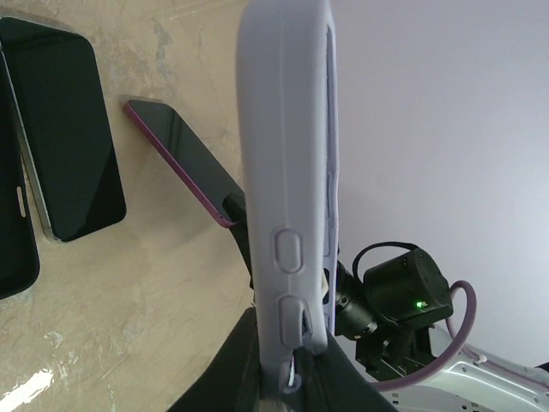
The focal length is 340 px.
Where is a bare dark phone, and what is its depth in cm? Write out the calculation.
Location: (65, 139)
Opposite edges: (42, 26), (85, 234)
Apparent span = sqrt((85 - 42)**2 + (234 - 26)**2) = 212 px
Actual span ~ 14.4 cm
Depth = focal length * actual span / apparent span = 340 * 14.4 / 212 = 23.1 cm
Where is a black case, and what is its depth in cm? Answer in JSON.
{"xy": [20, 266], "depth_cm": 20.3}
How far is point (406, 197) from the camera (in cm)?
73.6
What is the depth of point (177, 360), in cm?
35.5
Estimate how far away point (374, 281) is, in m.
0.32
